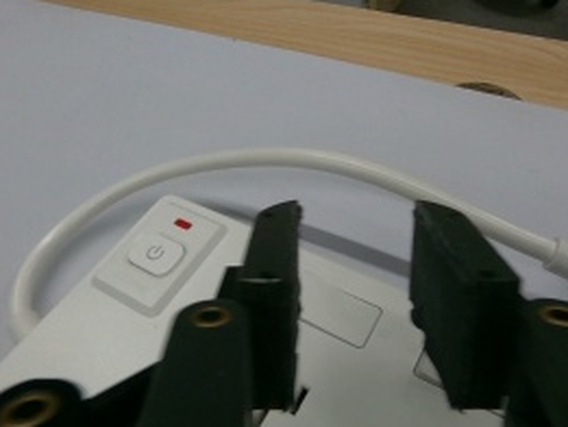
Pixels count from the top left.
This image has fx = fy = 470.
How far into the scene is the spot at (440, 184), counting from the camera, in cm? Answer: 19.5 cm.
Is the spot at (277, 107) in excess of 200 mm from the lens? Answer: Yep.
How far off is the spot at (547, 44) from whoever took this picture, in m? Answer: 0.286 m.
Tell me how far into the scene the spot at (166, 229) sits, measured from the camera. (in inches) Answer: 6.4 in.
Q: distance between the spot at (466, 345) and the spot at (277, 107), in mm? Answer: 189 mm.
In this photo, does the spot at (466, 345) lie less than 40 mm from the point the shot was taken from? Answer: Nope.
